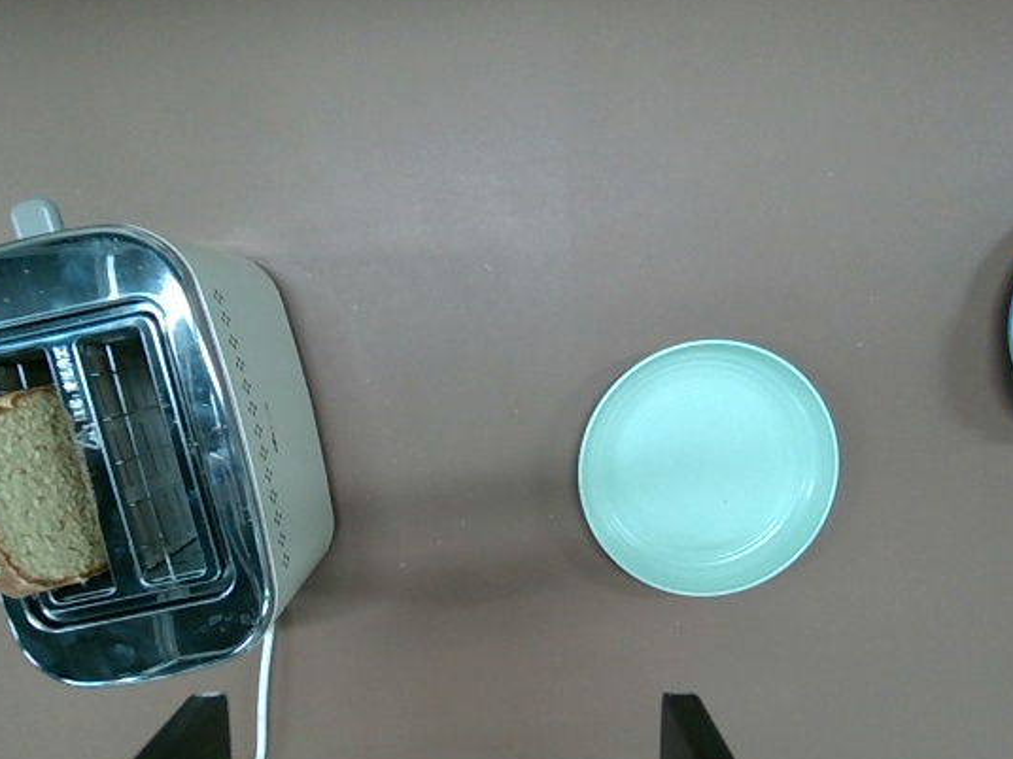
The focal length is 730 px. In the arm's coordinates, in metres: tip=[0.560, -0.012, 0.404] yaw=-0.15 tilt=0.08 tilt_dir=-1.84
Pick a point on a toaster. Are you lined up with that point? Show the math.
Toaster: at (161, 340)
Going straight down, the gripper lands at: (485, 424)
Gap right in the image: about -0.164 m
Gap up in the image: about 0.075 m
Image right, in the arm's axes = (cos(yaw), sin(yaw)) = (cos(-0.15), sin(-0.15)) = (0.989, -0.149)
Image up, in the arm's axes = (-sin(yaw), cos(yaw)) = (0.149, 0.989)
Move = gap right * image right + gap up * image up = -0.164 * (0.989, -0.149) + 0.075 * (0.149, 0.989) = (-0.151, 0.099) m
Target = tip + move = (0.560, -0.012) + (-0.151, 0.099) = (0.409, 0.087) m
Length of the move = sqrt((-0.151)^2 + 0.099^2) = 0.181 m
Lined up (within 0.02 m)? 0.181 >= 0.02, so no
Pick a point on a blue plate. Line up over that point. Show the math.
Blue plate: at (707, 452)
Going straight down, the gripper lands at: (485, 424)
Gap right in the image: about 0.173 m
Gap up in the image: about -0.024 m
Image right, in the arm's axes = (cos(yaw), sin(yaw)) = (cos(-0.15), sin(-0.15)) = (0.989, -0.149)
Image up, in the arm's axes = (-sin(yaw), cos(yaw)) = (0.149, 0.989)
Move = gap right * image right + gap up * image up = 0.173 * (0.989, -0.149) + (-0.024) * (0.149, 0.989) = (0.168, -0.050) m
Target = tip + move = (0.560, -0.012) + (0.168, -0.050) = (0.728, -0.062) m
Length of the move = sqrt(0.168^2 + (-0.050)^2) = 0.175 m
Lined up already (within 0.02 m)? 0.175 >= 0.02, so no
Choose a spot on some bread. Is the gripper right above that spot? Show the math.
Bread: at (19, 501)
Going straight down, the gripper lands at: (485, 424)
Gap right in the image: about -0.233 m
Gap up in the image: about -0.003 m
Image right, in the arm's axes = (cos(yaw), sin(yaw)) = (cos(-0.15), sin(-0.15)) = (0.989, -0.149)
Image up, in the arm's axes = (-sin(yaw), cos(yaw)) = (0.149, 0.989)
Move = gap right * image right + gap up * image up = -0.233 * (0.989, -0.149) + (-0.003) * (0.149, 0.989) = (-0.231, 0.032) m
Target = tip + move = (0.560, -0.012) + (-0.231, 0.032) = (0.329, 0.020) m
Length of the move = sqrt((-0.231)^2 + 0.032^2) = 0.233 m
Lined up (within 0.02 m)? 0.233 >= 0.02, so no
